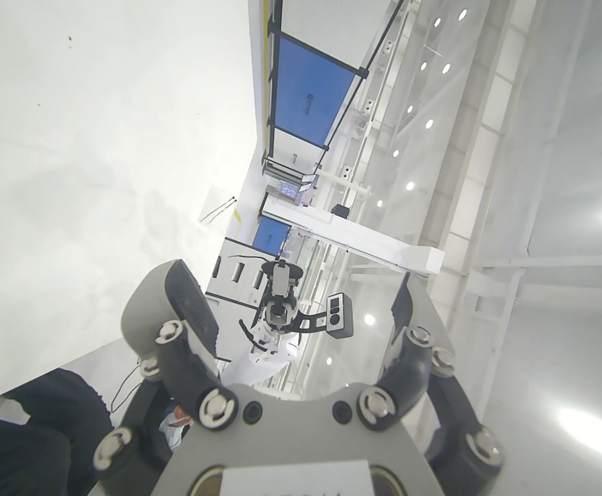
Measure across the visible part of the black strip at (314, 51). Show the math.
Real size: about 82.1 cm
Edges: (280, 35), (364, 74)
Size in pixels = sqrt((364 - 280)^2 + (74 - 35)^2) = 93 px
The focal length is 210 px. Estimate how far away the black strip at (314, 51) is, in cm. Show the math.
Distance from the camera = focal length * real size / size in pixels = 210 * 82.1 / 93 = 185.4 cm
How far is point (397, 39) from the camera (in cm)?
463.9
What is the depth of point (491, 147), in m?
3.429
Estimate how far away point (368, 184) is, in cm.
514.1
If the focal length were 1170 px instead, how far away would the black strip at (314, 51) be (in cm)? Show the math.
Distance from the camera = focal length * real size / size in pixels = 1170 * 82.1 / 93 = 1032.9 cm
